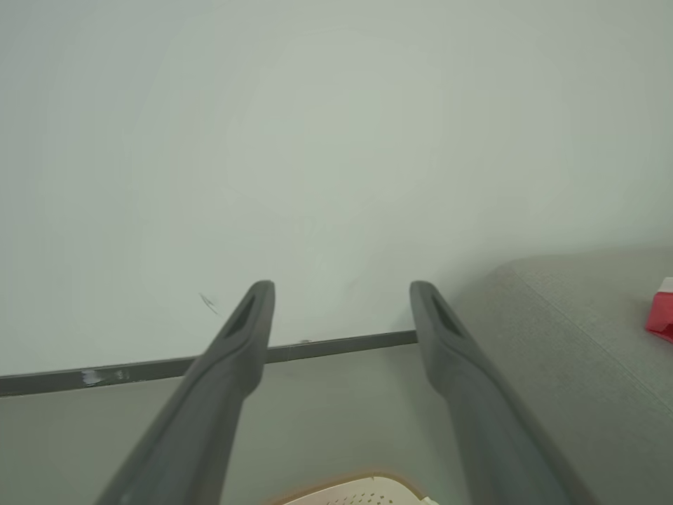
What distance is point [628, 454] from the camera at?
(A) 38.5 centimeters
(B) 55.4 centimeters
A
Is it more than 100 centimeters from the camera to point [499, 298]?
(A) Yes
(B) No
B
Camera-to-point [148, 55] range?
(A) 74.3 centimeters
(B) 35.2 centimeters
B
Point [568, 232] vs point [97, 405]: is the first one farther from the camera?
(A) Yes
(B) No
A
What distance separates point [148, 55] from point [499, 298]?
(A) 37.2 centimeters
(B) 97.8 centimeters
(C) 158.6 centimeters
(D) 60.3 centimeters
D
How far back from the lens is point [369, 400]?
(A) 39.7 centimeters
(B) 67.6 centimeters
B
